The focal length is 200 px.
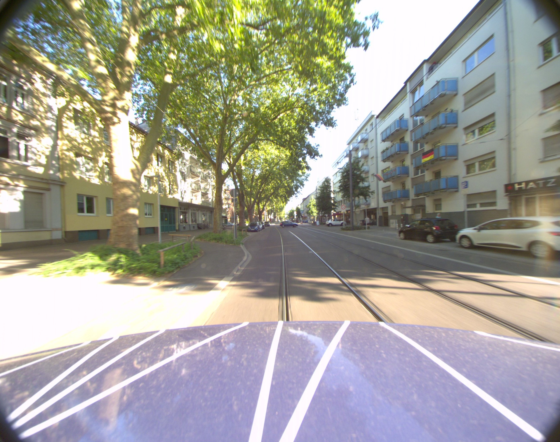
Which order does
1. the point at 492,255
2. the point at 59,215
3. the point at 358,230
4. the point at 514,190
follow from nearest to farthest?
1. the point at 492,255
2. the point at 514,190
3. the point at 59,215
4. the point at 358,230

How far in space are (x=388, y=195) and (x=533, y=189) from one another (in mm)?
14229

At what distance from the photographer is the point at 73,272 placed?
6060 millimetres

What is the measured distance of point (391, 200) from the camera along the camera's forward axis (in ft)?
88.2

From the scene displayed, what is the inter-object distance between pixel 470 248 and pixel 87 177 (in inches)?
1081

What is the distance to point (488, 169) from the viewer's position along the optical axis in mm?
14735

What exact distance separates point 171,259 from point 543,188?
63.5ft

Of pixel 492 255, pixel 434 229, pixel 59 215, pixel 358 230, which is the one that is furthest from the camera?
pixel 358 230

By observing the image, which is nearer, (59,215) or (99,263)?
(99,263)

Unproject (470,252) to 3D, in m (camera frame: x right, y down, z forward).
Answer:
(8.78, 1.35, 9.14)

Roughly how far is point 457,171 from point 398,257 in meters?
14.3

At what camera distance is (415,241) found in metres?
13.8

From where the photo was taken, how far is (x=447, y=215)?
18055 millimetres

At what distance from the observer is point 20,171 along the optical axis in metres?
12.7

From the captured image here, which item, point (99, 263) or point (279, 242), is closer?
point (99, 263)

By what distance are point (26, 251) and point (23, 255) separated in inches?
89.6

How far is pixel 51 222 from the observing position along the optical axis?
14.3m

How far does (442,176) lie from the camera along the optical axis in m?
18.5

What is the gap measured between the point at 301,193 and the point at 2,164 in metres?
49.3

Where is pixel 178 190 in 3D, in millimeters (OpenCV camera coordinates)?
(-16744, -5397, 32148)

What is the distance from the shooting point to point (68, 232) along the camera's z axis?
15317 mm

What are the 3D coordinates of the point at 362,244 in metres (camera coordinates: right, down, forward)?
(5.41, 1.42, 13.05)

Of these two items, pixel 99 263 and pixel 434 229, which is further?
pixel 434 229
